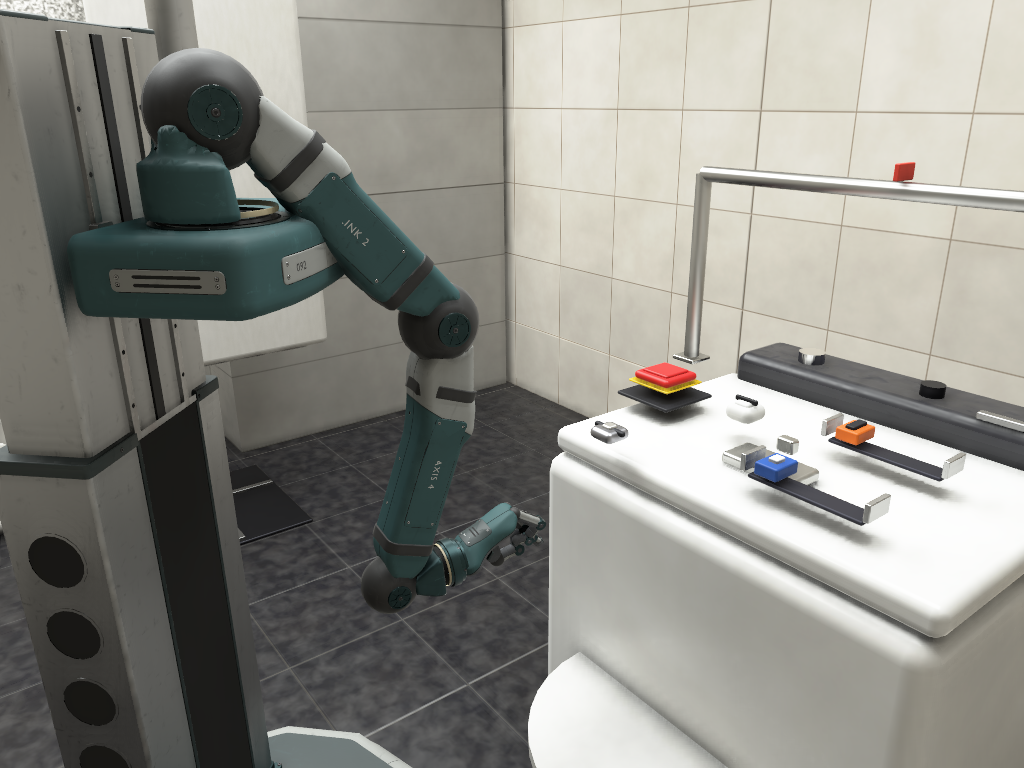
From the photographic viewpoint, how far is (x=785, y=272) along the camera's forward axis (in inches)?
93.68

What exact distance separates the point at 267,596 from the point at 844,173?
75.95 inches

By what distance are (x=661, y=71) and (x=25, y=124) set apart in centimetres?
225.1

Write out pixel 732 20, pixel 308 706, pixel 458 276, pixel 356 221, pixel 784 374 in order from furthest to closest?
pixel 458 276 → pixel 732 20 → pixel 308 706 → pixel 784 374 → pixel 356 221

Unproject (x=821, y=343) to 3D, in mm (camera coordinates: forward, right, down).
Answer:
(2333, 907, -119)

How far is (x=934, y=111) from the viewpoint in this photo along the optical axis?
1.95 metres

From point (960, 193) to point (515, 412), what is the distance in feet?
7.86

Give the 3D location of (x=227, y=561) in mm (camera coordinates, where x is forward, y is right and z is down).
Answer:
(1073, -384, 239)

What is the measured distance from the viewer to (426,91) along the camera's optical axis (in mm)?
3035

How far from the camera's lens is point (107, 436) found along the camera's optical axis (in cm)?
81.9

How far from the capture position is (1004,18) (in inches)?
70.33

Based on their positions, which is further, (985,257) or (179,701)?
(985,257)

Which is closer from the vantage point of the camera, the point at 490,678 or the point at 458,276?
the point at 490,678

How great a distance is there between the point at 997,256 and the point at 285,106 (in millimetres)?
1921

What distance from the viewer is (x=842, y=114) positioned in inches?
84.04

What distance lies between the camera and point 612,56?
274.8 cm

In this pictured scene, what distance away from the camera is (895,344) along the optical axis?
215.3cm

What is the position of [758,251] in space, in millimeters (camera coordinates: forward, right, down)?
(2440, 756, -406)

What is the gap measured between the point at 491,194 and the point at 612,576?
7.961ft

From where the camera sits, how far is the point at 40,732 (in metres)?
1.67

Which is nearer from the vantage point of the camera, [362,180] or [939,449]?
[939,449]

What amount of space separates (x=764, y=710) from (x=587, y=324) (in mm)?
2256

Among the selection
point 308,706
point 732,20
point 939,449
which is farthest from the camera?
point 732,20
